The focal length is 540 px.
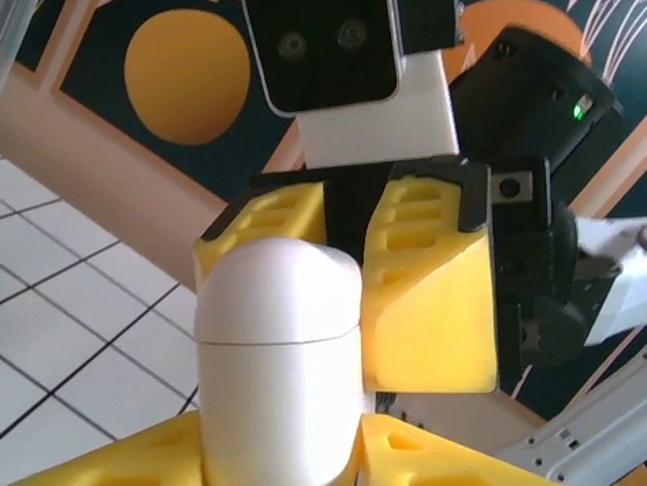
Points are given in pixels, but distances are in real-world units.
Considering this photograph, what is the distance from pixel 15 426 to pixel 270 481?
413 millimetres

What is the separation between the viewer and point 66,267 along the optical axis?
23.30 inches

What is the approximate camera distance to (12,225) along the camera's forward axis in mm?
596

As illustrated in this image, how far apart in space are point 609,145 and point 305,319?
22.9 centimetres

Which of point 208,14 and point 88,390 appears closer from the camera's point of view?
point 88,390

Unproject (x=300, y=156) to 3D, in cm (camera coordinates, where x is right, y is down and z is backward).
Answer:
(-3.2, -11.6, -72.7)

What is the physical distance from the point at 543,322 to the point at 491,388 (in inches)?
6.80

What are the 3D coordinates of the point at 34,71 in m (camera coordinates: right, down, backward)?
(-0.410, -0.244, -0.733)

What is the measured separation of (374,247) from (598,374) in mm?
756

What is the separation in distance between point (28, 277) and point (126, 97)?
0.307m

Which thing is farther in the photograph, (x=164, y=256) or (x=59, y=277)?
(x=164, y=256)

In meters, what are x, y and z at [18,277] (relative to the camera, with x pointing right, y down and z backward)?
(-0.313, 0.035, -0.529)

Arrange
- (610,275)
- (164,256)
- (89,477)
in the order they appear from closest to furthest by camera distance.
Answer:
(89,477)
(610,275)
(164,256)

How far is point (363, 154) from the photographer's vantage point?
18.0 centimetres

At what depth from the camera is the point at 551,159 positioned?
0.229 meters

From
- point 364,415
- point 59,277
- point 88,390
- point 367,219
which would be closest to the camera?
point 364,415

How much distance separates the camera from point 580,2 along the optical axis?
646 mm

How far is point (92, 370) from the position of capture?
1.605 feet

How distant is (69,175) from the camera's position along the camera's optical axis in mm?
764

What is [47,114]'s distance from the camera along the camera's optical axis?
0.747 meters

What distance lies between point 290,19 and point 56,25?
2.300 ft

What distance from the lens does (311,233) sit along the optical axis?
5.77 inches
